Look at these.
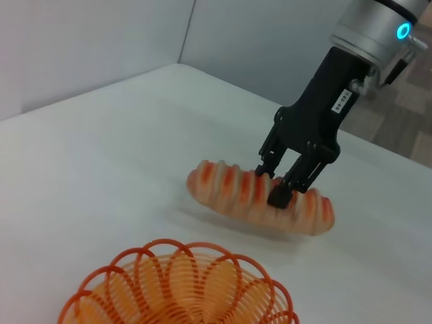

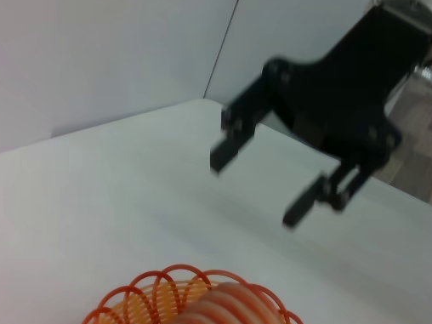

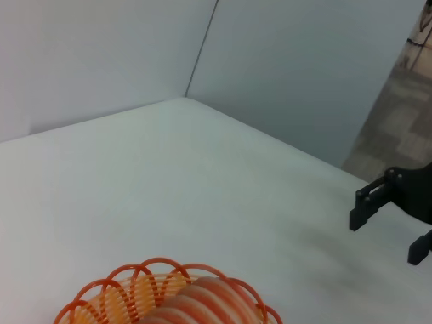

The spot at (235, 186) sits 0.652 m from the camera.
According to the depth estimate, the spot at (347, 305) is 0.498 m from the camera.
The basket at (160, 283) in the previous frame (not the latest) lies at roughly 0.361 m from the camera.
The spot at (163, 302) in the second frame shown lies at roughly 0.357 m from the camera.
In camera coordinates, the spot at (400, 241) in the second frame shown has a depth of 0.653 m.
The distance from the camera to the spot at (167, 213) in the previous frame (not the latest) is 0.530 m.
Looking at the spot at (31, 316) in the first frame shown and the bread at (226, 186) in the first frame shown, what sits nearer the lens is the spot at (31, 316) in the first frame shown.
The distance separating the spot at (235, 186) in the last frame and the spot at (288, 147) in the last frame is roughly 0.233 m.
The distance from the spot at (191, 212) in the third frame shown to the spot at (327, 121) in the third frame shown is 0.405 m.
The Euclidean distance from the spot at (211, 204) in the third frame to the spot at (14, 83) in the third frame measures 0.245 m.
